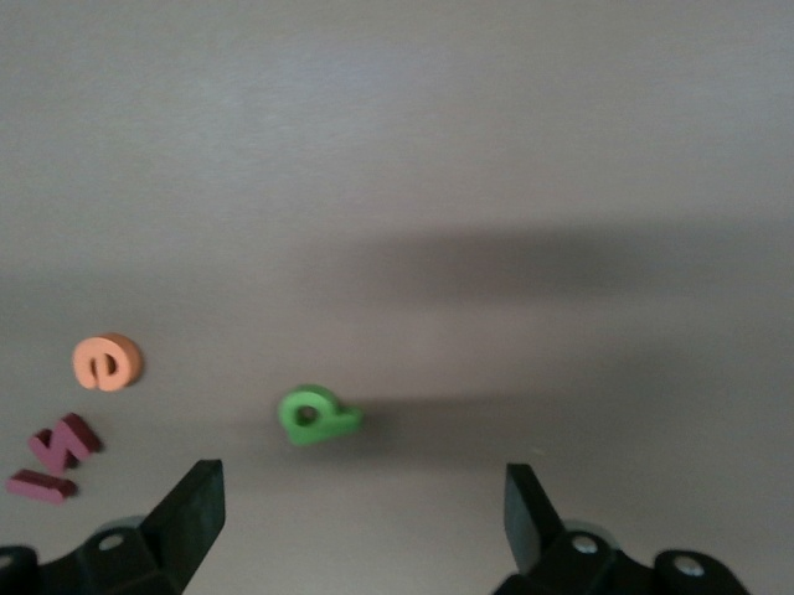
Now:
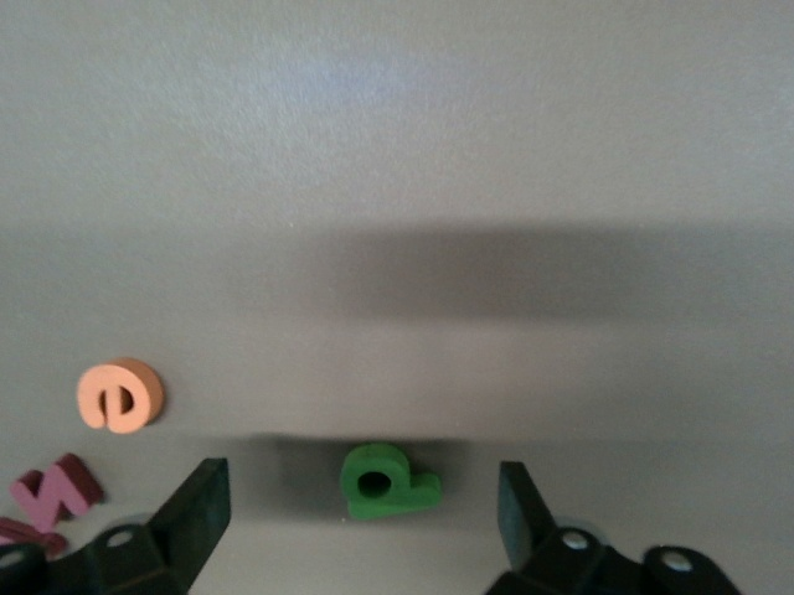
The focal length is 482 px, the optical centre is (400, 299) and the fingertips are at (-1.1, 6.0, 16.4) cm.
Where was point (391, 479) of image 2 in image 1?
[320, 411]
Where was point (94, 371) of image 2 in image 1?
[84, 343]
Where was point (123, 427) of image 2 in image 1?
[111, 385]
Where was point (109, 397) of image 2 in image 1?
[98, 363]
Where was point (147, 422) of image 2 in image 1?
[129, 381]
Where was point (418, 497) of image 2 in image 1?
[342, 424]
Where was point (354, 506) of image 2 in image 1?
[294, 434]
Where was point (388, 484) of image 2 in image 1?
[318, 415]
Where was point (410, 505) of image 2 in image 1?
[336, 431]
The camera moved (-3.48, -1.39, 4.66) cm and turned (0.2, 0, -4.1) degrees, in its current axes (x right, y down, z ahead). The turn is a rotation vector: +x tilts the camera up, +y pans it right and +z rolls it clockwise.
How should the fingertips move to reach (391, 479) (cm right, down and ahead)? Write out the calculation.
In image 1: (320, 411)
Lens distortion: small
Without the rotation = (320, 411) rotated by (-0.2, 0, 4.1) degrees = (312, 407)
Parallax in x = 312 - 391 = -79 px
Pixels from centre = 312 - 400 = -88 px
Depth = (focal length * move right - pixels from centre * move ahead) / parallax = (482 * (-3.48) - (-88) * 4.66) / (-79) = (-1677.36 - (-410.08)) / (-79) = -1267.28 / (-79) = 16.0 cm
Right of the camera = (x - centre x) * depth / focal length = (391 - 400) * 16.0 / 482 = -0.3 cm
Down from the camera = (y - centre y) * depth / focal length = (479 - 299) * 16.0 / 482 = 6.0 cm
Offset = (right, down, depth) - fingertips = (-0.3, 6.0, 16.0) - (-1.1, 6.0, 16.4) = (0.8, 0.0, -0.4) cm
Between the fingers? yes
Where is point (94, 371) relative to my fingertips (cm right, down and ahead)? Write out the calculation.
In image 1: (84, 343)
Lens distortion: small
Without the rotation = (84, 343) rotated by (-0.2, 0, 4.1) degrees = (82, 322)
Parallax in y = 322 - 371 = -49 px
Pixels from centre = 322 - 299 = 23 px
Depth = (focal length * move down - pixels from centre * move ahead) / parallax = (482 * (-1.39) - 23 * 4.66) / (-49) = (-669.98 - 107.18) / (-49) = -777.16 / (-49) = 15.9 cm
Right of the camera = (x - centre x) * depth / focal length = (94 - 400) * 15.9 / 482 = -10.1 cm
Down from the camera = (y - centre y) * depth / focal length = (371 - 299) * 15.9 / 482 = 2.4 cm
Offset = (right, down, depth) - fingertips = (-10.1, 2.4, 15.9) - (-1.1, 6.0, 16.4) = (-9.0, -3.6, -0.5) cm
Between the fingers? no
